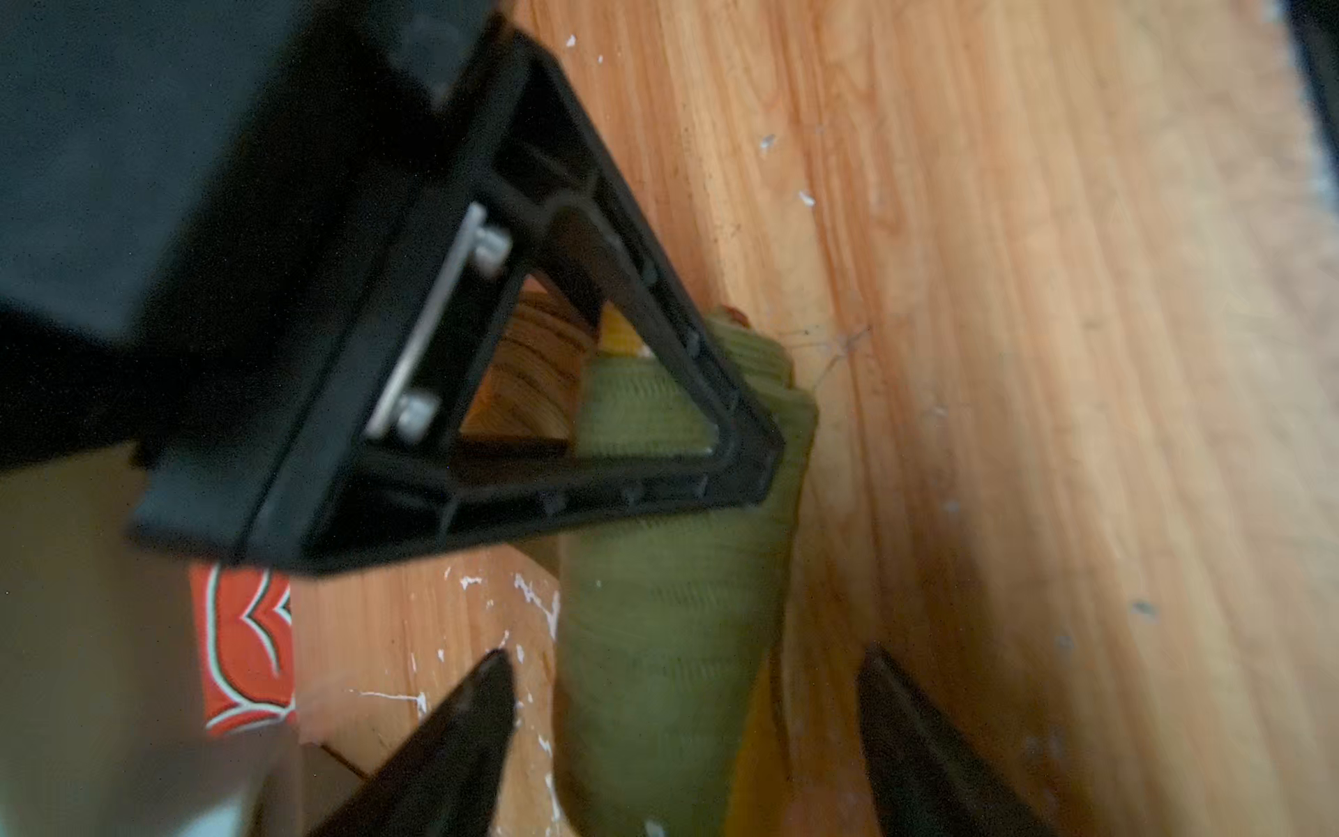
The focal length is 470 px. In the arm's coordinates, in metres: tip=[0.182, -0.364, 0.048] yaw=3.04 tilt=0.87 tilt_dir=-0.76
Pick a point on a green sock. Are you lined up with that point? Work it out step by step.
Green sock: at (667, 653)
Where the gripper would land if lowered straight down: (675, 676)
Offset right in the picture ≈ 0.004 m
Offset up in the picture ≈ 0.007 m
Picture right, in the arm's axes = (cos(yaw), sin(yaw)) = (cos(3.04), sin(3.04)) = (-0.995, 0.101)
Picture up, in the arm's axes = (-sin(yaw), cos(yaw)) = (-0.101, -0.995)
Move = offset right × picture right + offset up × picture up = 0.004 × (-0.995, 0.101) + 0.007 × (-0.101, -0.995) = (-0.005, -0.007) m
New position = tip + move = (0.182, -0.364) + (-0.005, -0.007) = (0.177, -0.371) m
Distance to move = √((-0.005)² + (-0.007)²) = 0.009 m
Lined up (within 0.02 m)? 0.009 < 0.02, so yes
